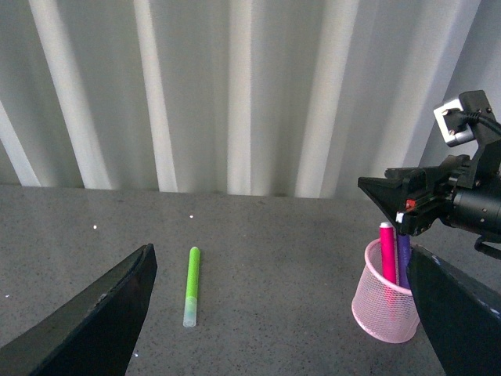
Aligning the TCP with the pink pen at (385, 229) requires a shift to the right.
The distance from the fingertips to the purple pen at (404, 251) is 303 mm.
The camera is separated from the pink pen at (385, 229) by 348 mm.
